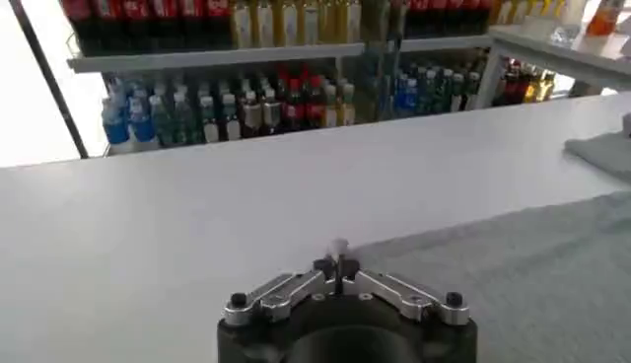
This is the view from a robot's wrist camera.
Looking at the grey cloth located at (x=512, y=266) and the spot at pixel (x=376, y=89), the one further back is the spot at pixel (x=376, y=89).
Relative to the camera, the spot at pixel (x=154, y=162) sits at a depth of 332 millimetres.
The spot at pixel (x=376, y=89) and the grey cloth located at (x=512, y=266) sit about 983 millimetres from each other.
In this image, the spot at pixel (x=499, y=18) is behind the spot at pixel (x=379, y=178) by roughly 916 millimetres.
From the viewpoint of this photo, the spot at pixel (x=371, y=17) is 1054 millimetres away.
